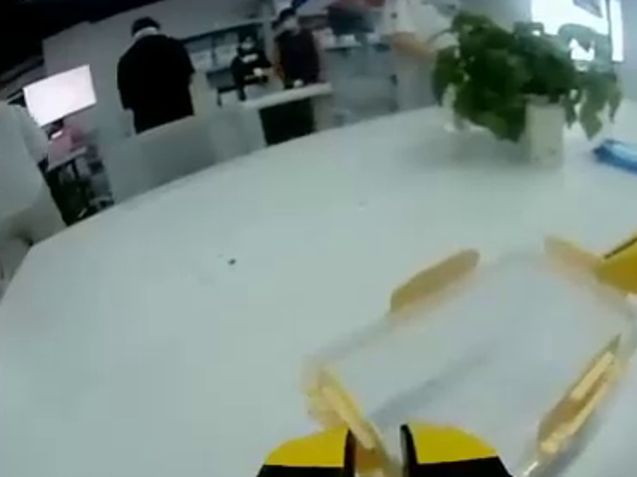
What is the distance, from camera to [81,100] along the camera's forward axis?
6.057ft

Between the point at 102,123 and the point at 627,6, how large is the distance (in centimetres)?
538.8

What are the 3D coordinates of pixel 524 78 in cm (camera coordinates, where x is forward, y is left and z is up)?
(49.6, -33.0, 27.4)

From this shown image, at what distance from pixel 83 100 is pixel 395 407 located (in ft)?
8.108

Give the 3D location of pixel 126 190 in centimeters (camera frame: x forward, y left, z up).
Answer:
(86.9, 51.3, 13.0)

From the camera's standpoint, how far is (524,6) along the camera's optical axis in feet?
10.918

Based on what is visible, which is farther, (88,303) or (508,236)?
(88,303)

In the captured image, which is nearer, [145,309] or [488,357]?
[488,357]

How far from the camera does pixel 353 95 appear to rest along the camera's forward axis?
1835mm

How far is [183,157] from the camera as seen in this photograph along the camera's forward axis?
929 mm

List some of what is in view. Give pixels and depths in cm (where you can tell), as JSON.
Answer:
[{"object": "clear plastic food container", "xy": [477, 359]}, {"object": "white table", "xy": [159, 359], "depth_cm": 31.9}]

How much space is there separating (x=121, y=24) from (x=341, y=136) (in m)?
3.517

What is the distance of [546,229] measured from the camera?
0.376 meters

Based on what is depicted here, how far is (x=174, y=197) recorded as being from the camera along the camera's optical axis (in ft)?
2.654

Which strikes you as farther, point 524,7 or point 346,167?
point 524,7

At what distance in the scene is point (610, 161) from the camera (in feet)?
1.740

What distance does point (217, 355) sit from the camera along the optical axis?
309 mm

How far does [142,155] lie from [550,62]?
94.7 centimetres
